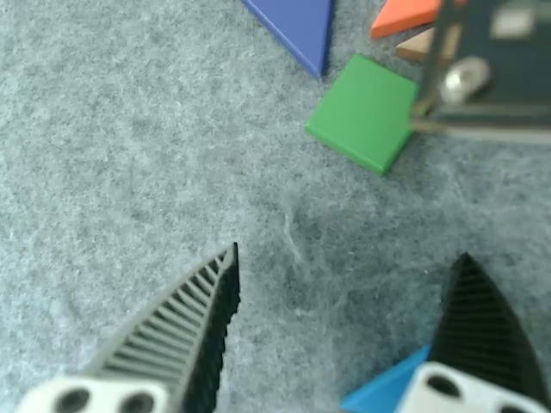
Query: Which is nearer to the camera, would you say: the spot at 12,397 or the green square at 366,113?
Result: The green square at 366,113
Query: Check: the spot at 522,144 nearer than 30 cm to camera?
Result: Yes
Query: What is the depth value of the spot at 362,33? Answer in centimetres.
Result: 16.0 cm
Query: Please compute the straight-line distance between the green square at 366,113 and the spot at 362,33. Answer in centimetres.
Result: 4.0 cm
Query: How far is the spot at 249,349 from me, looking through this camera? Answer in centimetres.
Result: 14.8 cm
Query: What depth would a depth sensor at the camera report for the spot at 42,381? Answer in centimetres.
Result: 16.6 cm
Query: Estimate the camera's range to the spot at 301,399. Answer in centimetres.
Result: 14.0 cm
